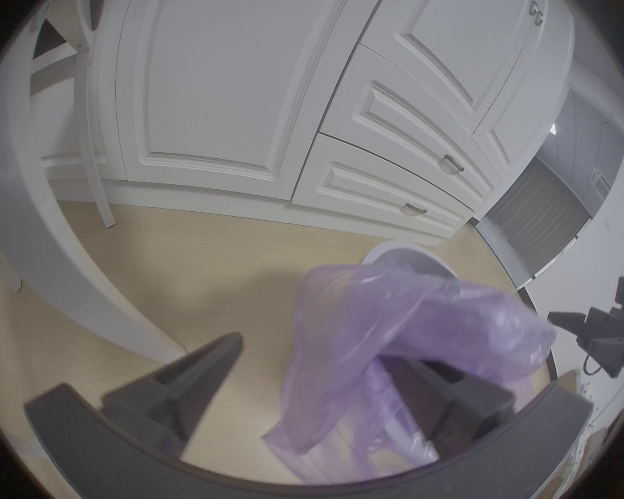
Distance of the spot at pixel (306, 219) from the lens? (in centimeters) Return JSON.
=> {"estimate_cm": 50.5}
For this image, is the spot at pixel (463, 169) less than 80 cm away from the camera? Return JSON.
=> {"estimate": true}
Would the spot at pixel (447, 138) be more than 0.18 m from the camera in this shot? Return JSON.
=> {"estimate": true}
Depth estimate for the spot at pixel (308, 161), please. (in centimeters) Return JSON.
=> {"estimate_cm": 35.8}
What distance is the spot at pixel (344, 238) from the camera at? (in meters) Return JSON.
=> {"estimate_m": 0.560}
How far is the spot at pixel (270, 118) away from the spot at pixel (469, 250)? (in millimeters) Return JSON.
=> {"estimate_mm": 1521}
